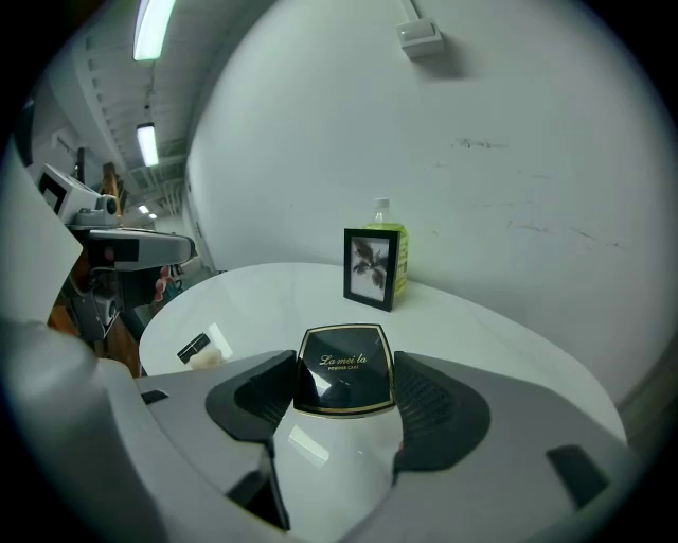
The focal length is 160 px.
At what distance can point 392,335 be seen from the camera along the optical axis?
25.9 cm

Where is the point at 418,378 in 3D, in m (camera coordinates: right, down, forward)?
(0.036, 0.050, 0.066)

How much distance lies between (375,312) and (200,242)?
4.20m

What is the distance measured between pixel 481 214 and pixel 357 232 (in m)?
0.27

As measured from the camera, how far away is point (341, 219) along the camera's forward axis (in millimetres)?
482

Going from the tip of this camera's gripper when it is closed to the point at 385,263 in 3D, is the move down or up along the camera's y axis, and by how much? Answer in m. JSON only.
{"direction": "up", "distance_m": 0.073}

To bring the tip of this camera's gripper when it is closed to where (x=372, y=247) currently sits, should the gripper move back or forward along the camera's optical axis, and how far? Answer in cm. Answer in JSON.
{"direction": "forward", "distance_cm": 19.7}

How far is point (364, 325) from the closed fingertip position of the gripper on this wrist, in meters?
0.03

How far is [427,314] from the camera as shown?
29.2cm

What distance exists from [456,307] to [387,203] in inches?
10.18

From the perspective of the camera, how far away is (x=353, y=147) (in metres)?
0.36

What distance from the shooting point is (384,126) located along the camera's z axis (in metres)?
0.30

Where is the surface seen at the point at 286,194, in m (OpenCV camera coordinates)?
(-0.232, -0.321, 0.591)

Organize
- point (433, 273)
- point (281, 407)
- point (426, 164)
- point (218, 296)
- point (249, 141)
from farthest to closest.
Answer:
point (249, 141)
point (218, 296)
point (433, 273)
point (426, 164)
point (281, 407)

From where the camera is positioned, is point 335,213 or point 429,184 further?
point 335,213

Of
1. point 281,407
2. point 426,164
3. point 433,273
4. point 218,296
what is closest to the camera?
point 281,407

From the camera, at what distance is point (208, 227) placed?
181.6 cm

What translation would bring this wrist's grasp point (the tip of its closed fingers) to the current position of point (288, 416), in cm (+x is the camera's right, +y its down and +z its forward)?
(-6.1, 12.2, 4.7)

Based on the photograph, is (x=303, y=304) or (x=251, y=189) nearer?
(x=303, y=304)

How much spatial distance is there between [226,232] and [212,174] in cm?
57.2

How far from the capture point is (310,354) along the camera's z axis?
99 mm

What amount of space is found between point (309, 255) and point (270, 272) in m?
0.17

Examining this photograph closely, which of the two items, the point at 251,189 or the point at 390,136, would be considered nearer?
the point at 390,136

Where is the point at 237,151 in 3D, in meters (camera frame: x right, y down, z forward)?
(-0.619, -0.718, 0.701)

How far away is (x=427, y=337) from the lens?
9.54 inches

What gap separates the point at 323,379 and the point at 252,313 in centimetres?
33.8

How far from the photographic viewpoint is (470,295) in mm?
333
